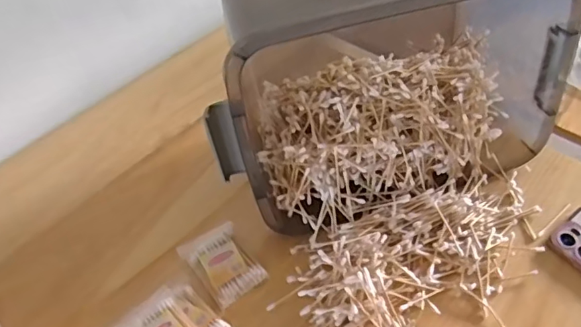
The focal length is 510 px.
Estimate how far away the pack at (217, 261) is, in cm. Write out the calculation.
Opposite edges: (201, 235), (245, 294)
True span ≈ 8.0 cm
Apparent span = √((245 − 201)² + (294 − 235)²) = 74 px
Distance = focal length × true span / apparent span = 510 × 8.0 / 74 = 55.1 cm
